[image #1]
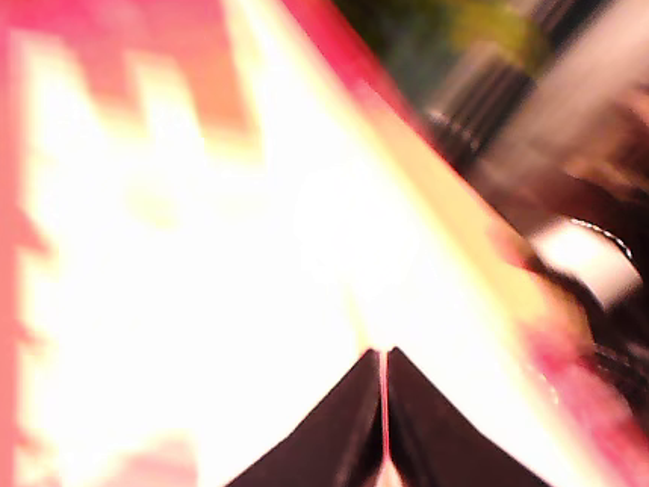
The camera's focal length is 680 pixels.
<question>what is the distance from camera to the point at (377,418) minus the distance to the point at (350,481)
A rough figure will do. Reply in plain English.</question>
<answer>2 centimeters.</answer>
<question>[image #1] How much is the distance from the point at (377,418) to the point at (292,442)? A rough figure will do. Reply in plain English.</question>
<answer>They're about 2 centimeters apart.</answer>
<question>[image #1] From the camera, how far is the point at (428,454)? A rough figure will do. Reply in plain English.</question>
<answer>I'd say 9 centimeters.</answer>
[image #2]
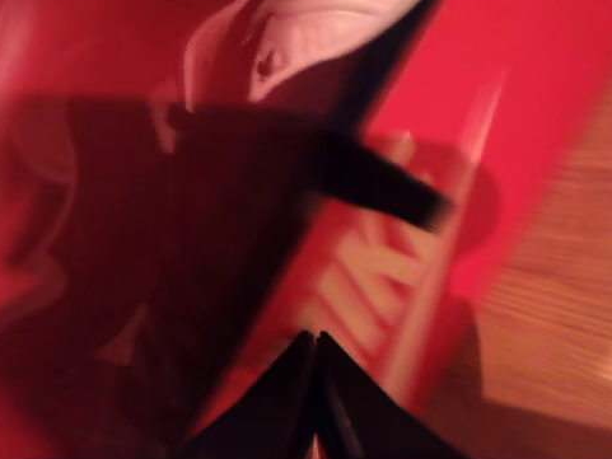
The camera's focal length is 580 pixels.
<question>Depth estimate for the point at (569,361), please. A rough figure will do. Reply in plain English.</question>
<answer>Roughly 16 centimeters from the viewpoint.</answer>
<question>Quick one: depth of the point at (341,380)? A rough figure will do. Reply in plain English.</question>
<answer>Close to 10 centimeters.</answer>
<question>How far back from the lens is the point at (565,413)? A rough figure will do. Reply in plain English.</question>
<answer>Roughly 16 centimeters from the viewpoint.</answer>
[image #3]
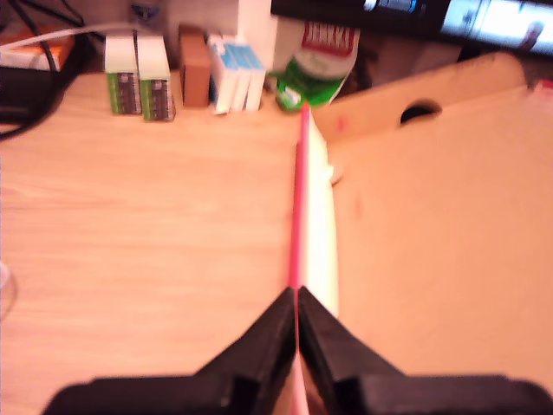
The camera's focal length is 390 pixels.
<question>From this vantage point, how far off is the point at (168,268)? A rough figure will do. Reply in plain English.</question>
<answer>I'd say 29 centimeters.</answer>
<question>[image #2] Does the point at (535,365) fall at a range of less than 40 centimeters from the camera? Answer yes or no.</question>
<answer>yes</answer>
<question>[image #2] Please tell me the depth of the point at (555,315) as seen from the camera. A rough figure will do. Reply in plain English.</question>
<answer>Roughly 17 centimeters from the viewpoint.</answer>
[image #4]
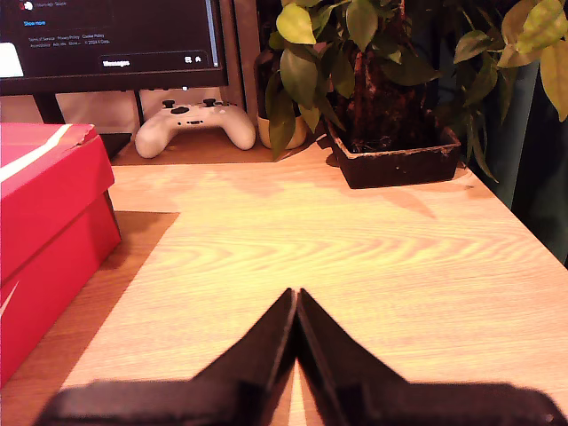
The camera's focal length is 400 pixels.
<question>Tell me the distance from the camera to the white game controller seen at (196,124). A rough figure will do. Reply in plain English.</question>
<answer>Depth: 55 centimeters.</answer>
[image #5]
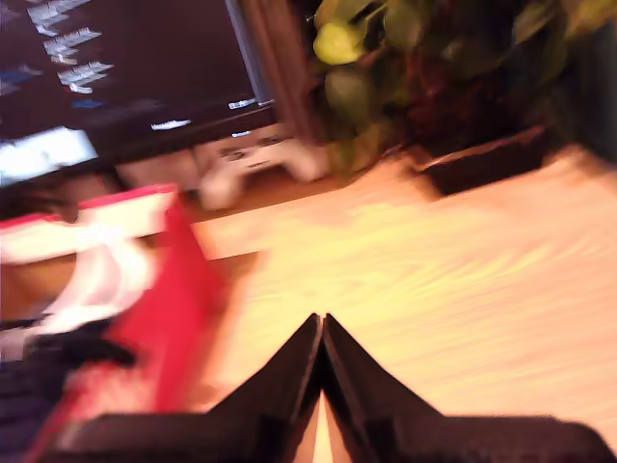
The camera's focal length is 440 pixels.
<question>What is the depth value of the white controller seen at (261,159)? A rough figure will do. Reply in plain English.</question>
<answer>About 57 centimeters.</answer>
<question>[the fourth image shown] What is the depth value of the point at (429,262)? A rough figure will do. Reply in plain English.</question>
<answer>Roughly 34 centimeters.</answer>
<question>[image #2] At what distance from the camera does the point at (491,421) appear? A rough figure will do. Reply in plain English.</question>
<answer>Somewhere near 17 centimeters.</answer>
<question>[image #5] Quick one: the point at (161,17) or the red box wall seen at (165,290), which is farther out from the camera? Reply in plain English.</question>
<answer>The point at (161,17) lies farther out.</answer>
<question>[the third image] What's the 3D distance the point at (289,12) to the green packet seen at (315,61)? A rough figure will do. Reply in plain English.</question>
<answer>Straight line: 10 centimeters.</answer>
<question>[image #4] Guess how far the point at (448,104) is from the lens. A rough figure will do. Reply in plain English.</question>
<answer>That's 47 centimeters.</answer>
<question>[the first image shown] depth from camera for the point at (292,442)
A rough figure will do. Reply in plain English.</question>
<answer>Close to 10 centimeters.</answer>
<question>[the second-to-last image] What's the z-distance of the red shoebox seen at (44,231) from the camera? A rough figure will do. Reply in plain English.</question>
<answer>28 centimeters.</answer>
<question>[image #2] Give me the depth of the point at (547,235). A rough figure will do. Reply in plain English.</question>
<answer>Its depth is about 18 centimeters.</answer>
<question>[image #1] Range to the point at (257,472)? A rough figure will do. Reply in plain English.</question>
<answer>About 9 centimeters.</answer>
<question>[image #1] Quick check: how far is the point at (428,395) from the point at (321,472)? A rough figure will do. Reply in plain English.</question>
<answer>Around 3 centimeters.</answer>
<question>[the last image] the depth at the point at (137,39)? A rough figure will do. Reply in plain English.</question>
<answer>Roughly 41 centimeters.</answer>
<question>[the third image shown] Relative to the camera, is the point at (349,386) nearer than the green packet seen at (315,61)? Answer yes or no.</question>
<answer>yes</answer>
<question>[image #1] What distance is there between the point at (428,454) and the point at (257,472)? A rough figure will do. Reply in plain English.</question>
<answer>Around 2 centimeters.</answer>
